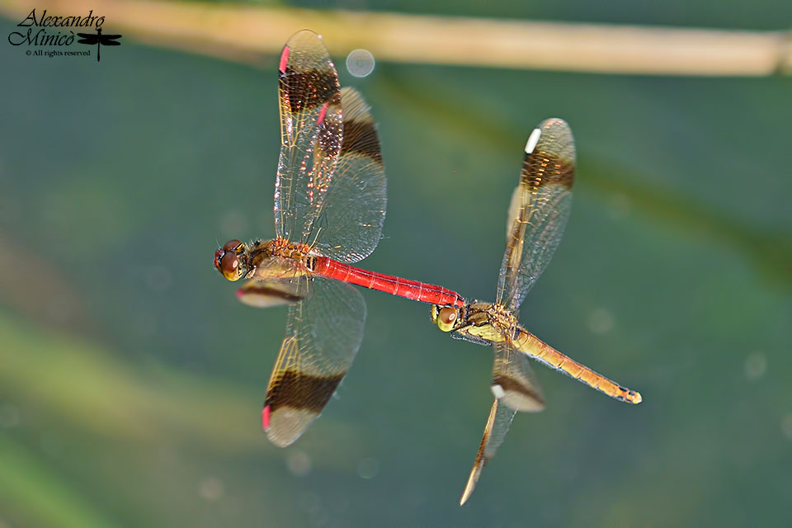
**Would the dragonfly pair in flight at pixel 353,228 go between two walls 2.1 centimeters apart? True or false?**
False

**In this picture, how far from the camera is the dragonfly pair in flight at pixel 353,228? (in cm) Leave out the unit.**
9.9

